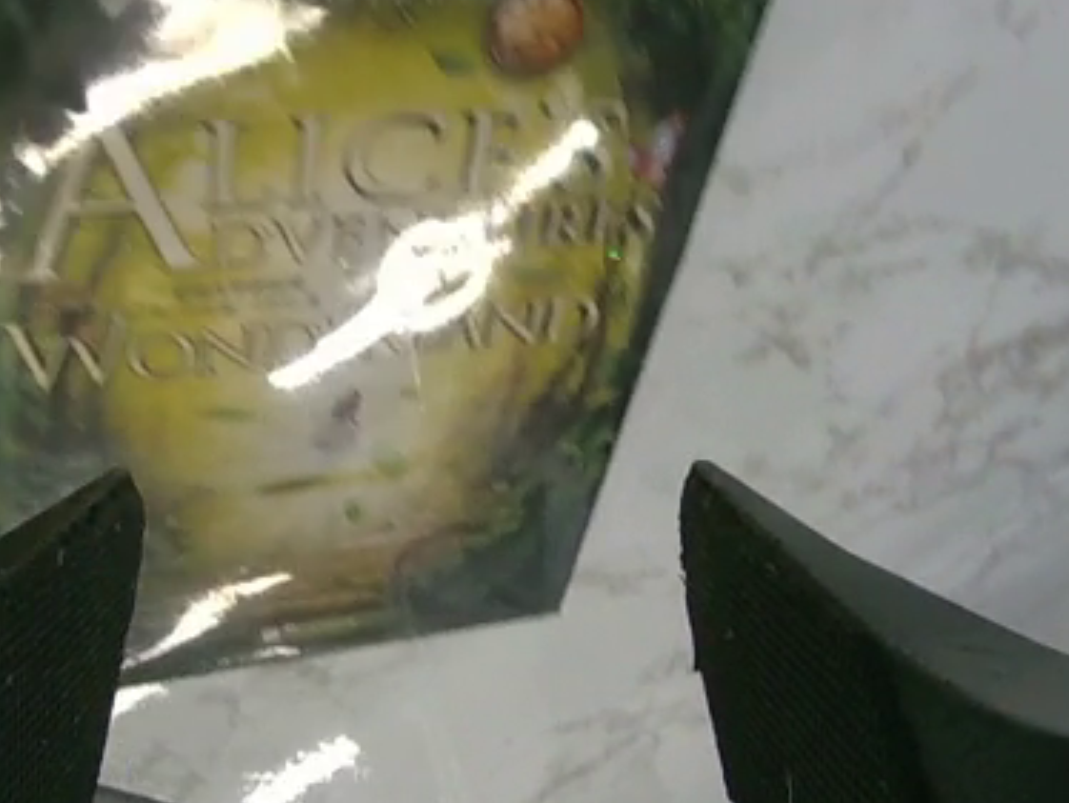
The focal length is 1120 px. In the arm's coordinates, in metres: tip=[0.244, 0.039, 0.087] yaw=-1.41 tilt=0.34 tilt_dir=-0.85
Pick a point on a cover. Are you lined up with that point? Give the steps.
Cover: pixel (295, 78)
Spot straight below the gripper: (300, 226)
Gap right in the image ≈ 0.002 m
Gap up in the image ≈ 0.028 m
Image right, in the arm's axes = (cos(yaw), sin(yaw)) = (cos(-1.41), sin(-1.41)) = (0.160, -0.987)
Image up, in the arm's axes = (-sin(yaw), cos(yaw)) = (0.987, 0.160)
Move = gap right × image right + gap up × image up = 0.002 × (0.160, -0.987) + 0.028 × (0.987, 0.160) = (0.028, 0.003) m
New position = tip + move = (0.244, 0.039) + (0.028, 0.003) = (0.272, 0.042) m
Distance to move = √(0.028² + 0.003²) = 0.028 m
Lined up (within 0.02 m)? 0.028 ≥ 0.02, so no
